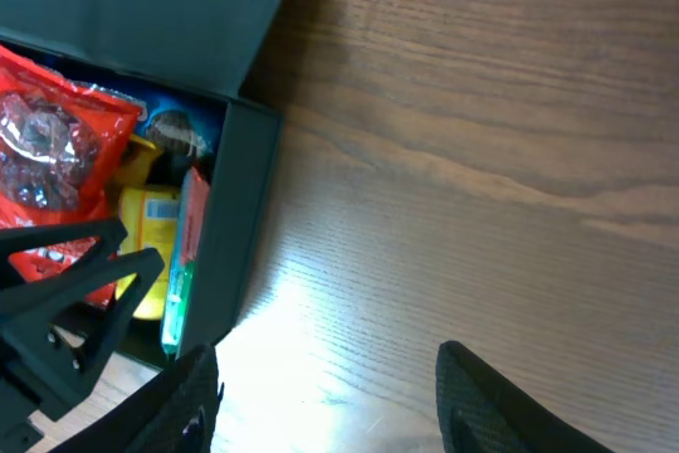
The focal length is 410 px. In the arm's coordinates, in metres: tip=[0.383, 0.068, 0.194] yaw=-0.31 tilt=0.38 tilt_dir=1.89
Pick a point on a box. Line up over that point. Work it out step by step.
Box: at (181, 44)
Where the gripper would land: (388, 238)
Error right in the picture ~ -0.115 m
Error up in the picture ~ 0.120 m
Picture right, in the arm's axes = (cos(yaw), sin(yaw)) = (cos(-0.31), sin(-0.31)) = (0.952, -0.305)
Picture up, in the arm's axes = (-sin(yaw), cos(yaw)) = (0.305, 0.952)
Move = error right * picture right + error up * picture up = -0.115 * (0.952, -0.305) + 0.120 * (0.305, 0.952) = (-0.073, 0.149) m
Target = tip + move = (0.383, 0.068) + (-0.073, 0.149) = (0.310, 0.217) m
Distance to move = sqrt((-0.073)**2 + 0.149**2) = 0.166 m
Lined up before the move (within 0.02 m)? 0.166 >= 0.02, so no
